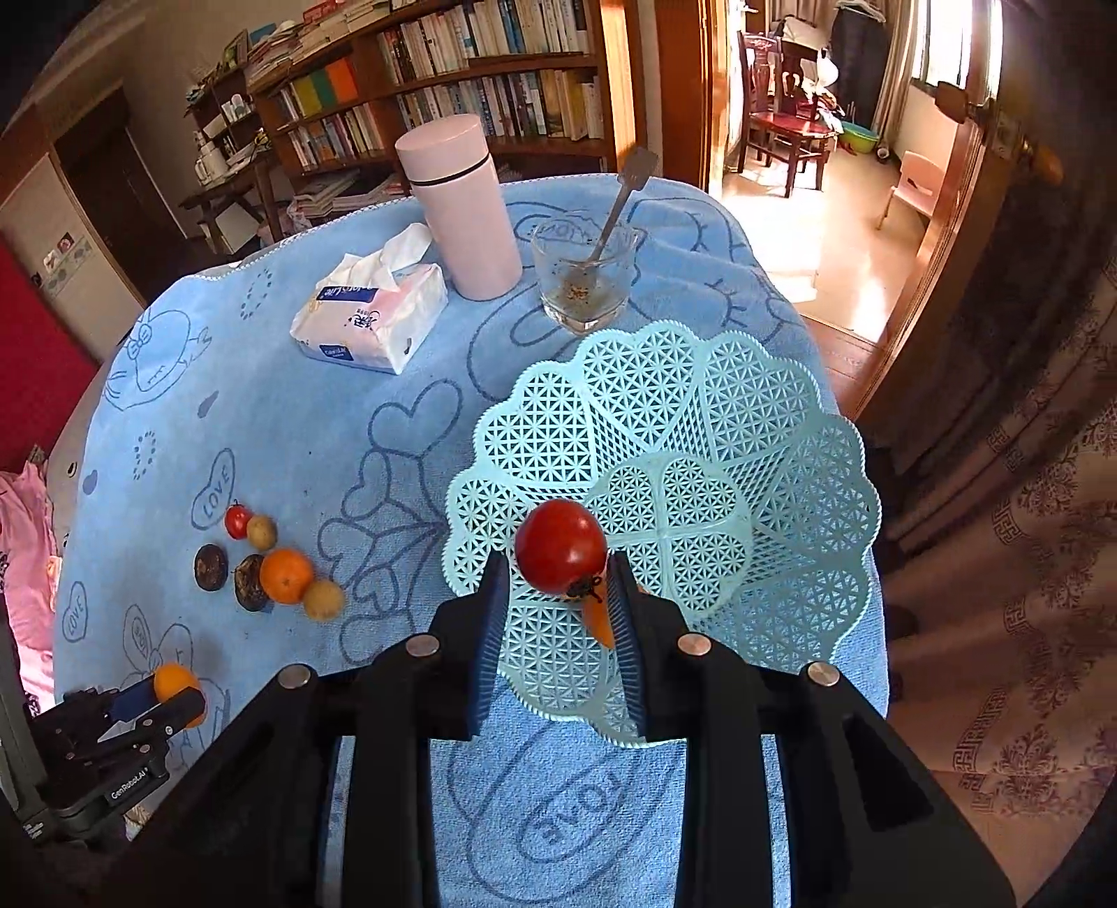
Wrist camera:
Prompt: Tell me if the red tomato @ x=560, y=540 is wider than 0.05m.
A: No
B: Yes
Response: A

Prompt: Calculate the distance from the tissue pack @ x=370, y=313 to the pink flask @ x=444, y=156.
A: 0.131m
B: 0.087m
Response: A

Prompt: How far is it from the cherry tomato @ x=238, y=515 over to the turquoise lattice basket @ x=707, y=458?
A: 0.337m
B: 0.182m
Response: A

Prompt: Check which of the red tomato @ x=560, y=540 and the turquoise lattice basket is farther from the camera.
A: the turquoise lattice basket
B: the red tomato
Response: A

